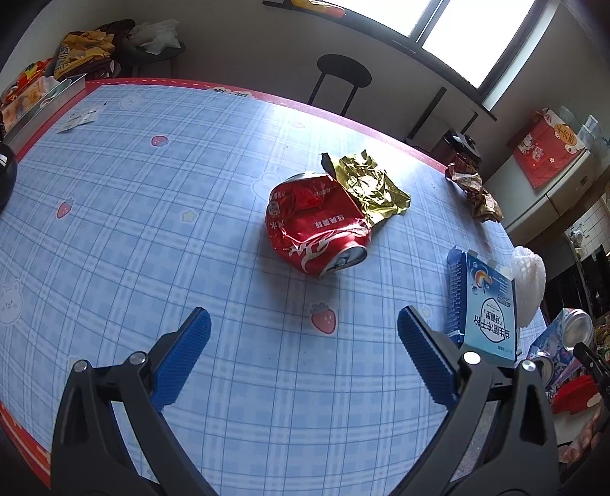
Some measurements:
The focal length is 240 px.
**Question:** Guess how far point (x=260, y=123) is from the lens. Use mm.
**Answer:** ~340mm

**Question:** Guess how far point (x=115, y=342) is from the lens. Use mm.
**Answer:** ~135mm

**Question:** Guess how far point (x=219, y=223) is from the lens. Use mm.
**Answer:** ~226mm

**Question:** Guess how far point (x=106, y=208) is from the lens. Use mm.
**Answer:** ~187mm

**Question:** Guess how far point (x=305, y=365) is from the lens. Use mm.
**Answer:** ~183mm

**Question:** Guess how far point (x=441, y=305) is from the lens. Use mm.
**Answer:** ~264mm

